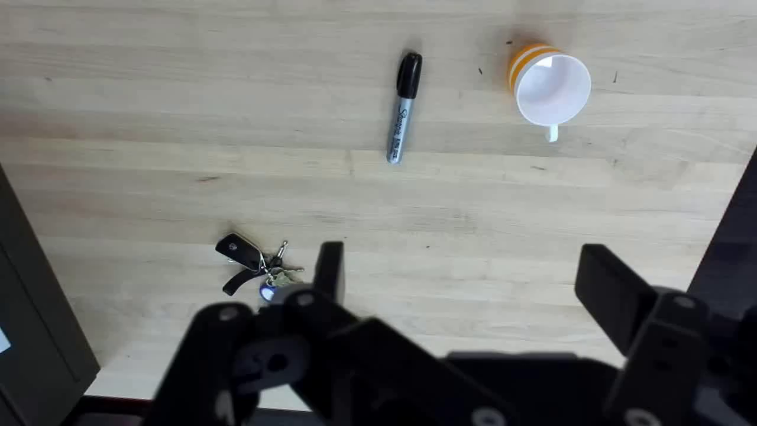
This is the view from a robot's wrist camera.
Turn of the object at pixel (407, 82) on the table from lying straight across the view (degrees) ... 83
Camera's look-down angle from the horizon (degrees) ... 59
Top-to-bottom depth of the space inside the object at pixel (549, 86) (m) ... 0.07
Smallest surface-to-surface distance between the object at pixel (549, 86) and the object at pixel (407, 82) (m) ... 0.09
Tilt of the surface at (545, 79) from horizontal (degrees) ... 8
